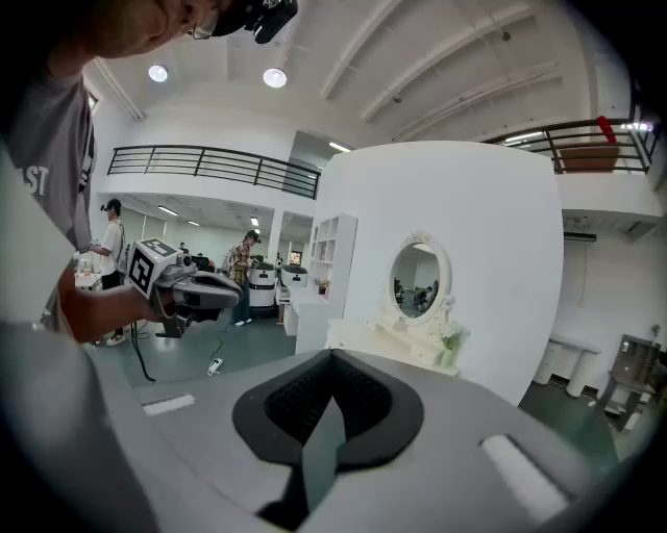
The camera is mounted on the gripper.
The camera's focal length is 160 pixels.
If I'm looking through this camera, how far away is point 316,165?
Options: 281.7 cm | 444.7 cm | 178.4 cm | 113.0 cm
444.7 cm
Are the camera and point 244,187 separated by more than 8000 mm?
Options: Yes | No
No
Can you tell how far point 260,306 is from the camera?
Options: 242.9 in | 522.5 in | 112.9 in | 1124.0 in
112.9 in
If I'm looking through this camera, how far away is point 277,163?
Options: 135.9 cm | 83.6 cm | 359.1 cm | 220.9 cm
359.1 cm
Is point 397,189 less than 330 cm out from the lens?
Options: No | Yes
Yes
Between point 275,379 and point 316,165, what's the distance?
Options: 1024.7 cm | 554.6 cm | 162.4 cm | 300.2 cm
554.6 cm
